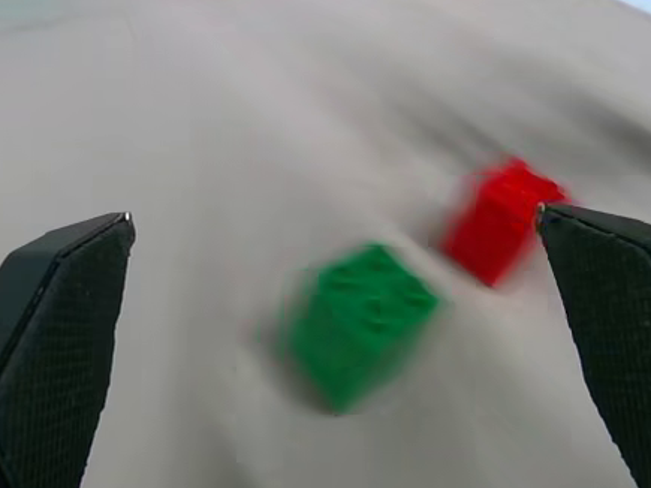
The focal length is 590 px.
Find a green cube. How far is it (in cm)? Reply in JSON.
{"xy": [362, 318], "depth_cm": 16.3}
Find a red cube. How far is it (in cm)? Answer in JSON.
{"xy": [488, 240], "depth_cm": 22.9}
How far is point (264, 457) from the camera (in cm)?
16.7
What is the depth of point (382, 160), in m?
0.29
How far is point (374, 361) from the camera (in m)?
0.16
